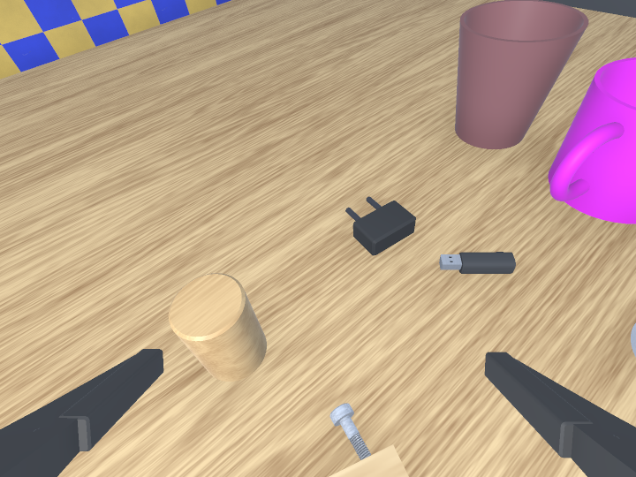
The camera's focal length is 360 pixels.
estimated depth of the cup located at (510, 67) (cm): 25.1
the spot at pixel (529, 293) depth (cm): 21.7
the cylinder located at (219, 326) depth estimate (cm): 16.3
lens-to-bolt located at (350, 428) distance (cm): 17.0
